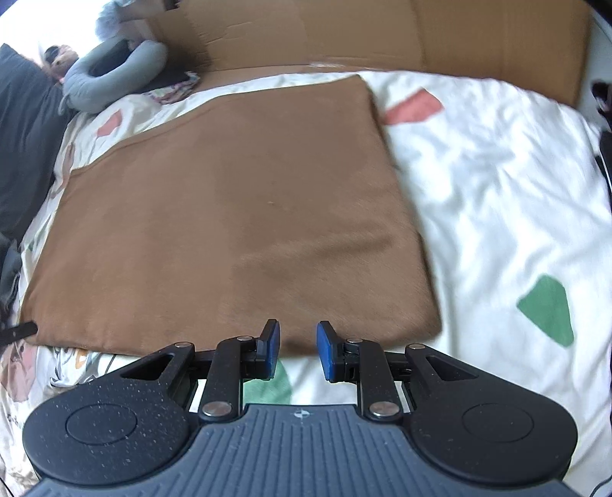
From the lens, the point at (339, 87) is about 0.314 m away.
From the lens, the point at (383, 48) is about 0.346 m away.
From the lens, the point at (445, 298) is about 0.167 m away.
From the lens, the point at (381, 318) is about 0.167 m away.
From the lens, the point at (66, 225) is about 0.361 m away.
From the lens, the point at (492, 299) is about 0.157 m away.
